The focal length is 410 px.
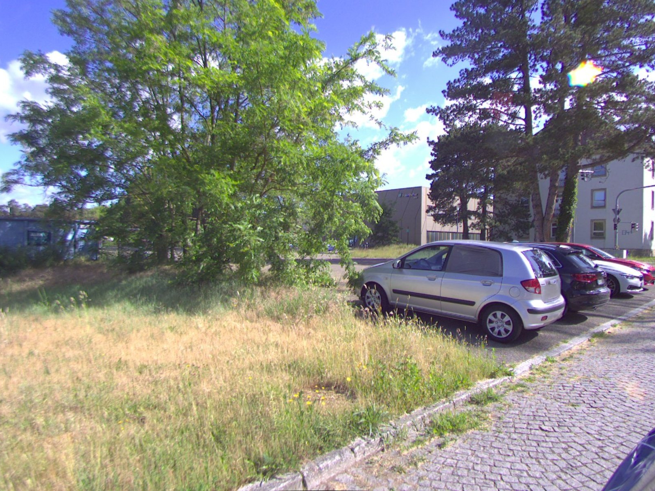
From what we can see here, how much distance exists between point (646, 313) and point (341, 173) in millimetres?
7717

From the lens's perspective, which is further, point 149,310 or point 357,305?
point 357,305

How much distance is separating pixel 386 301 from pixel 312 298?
157 centimetres

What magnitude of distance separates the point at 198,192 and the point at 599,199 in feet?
172

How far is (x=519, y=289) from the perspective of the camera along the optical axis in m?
6.07

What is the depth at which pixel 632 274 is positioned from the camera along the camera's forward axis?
11.7m

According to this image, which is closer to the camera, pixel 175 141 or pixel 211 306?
pixel 211 306

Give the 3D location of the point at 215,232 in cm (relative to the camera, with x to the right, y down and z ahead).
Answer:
(-269, -30, 974)

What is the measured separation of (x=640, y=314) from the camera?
9136 mm

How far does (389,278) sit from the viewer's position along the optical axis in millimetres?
7640

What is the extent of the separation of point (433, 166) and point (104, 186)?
51.6m

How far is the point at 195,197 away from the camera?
7.22 meters

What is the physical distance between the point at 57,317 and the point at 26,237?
9.45 metres

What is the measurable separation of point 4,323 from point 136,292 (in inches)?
114

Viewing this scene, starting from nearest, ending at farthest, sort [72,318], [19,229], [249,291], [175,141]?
[72,318] → [249,291] → [175,141] → [19,229]

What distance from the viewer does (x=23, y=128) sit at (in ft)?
34.5

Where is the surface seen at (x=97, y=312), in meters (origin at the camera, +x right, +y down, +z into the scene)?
(-3.88, 1.08, 6.85)

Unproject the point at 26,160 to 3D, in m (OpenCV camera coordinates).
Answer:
(-8.56, -2.33, 11.49)

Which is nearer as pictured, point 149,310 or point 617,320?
point 149,310

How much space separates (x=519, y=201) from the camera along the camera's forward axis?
5386 cm

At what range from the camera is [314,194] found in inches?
351

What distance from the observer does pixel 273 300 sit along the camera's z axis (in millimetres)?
7364

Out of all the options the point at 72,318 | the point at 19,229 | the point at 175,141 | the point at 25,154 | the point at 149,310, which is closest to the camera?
the point at 72,318
